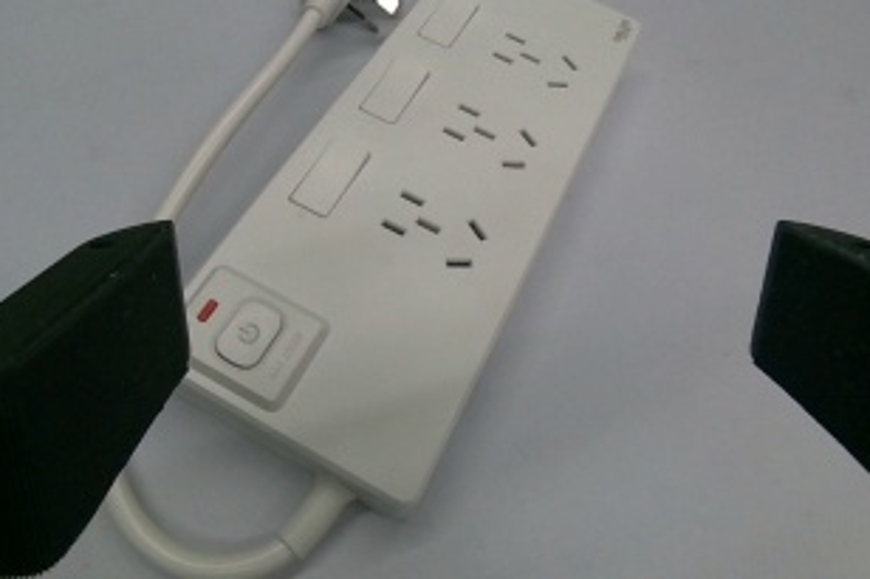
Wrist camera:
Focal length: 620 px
Question: If the photo were rotated 90 degrees clockwise, which would be further left: the power button seen at (252,334) or the power strip?
Answer: The power button.

Question: Reading the picture like a line of English text, which of the power button seen at (252,334) or the power strip would you reach last?
Answer: The power strip.

Question: From the camera's view, is it untrue that the power button seen at (252,334) is not to the left of the power strip?
Answer: Yes.

Question: If you spun the picture half a turn, which of the power strip or the power button seen at (252,334) would sit lower in the frame?
Answer: The power strip.

